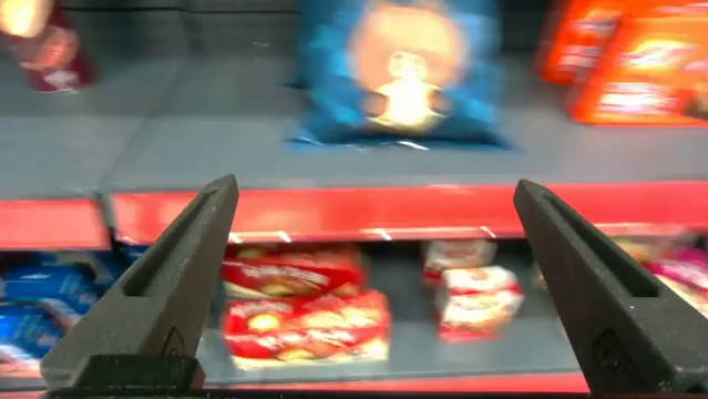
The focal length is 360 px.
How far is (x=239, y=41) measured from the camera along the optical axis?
0.492m

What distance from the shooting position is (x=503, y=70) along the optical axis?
1.528 ft

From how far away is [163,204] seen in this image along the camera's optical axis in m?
0.295

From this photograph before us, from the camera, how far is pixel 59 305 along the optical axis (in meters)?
0.556

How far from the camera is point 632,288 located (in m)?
0.080

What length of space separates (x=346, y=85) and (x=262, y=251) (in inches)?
15.99

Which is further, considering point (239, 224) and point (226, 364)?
point (226, 364)

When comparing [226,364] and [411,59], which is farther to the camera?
[226,364]

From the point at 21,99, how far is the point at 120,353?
19.03 inches

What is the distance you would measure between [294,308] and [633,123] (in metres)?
0.483

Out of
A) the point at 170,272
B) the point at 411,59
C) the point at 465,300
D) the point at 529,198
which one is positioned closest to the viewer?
the point at 170,272

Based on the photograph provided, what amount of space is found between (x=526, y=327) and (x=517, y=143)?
0.446 m

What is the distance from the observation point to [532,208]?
110 millimetres

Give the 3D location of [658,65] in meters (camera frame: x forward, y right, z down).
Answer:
(0.327, 0.276, -0.121)

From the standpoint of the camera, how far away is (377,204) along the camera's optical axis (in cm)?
30.3

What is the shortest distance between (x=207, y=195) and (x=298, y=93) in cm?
32.9

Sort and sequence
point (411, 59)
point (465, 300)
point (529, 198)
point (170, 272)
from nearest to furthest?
point (170, 272) → point (529, 198) → point (411, 59) → point (465, 300)

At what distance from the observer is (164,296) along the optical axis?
0.076 meters

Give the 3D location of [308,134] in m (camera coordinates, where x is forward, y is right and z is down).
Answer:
(0.328, -0.042, -0.059)

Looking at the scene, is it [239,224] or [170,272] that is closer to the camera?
[170,272]

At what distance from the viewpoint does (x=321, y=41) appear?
28.7 cm

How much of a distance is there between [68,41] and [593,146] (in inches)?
22.10

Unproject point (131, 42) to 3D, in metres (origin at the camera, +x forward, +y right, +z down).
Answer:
(0.483, -0.301, -0.212)
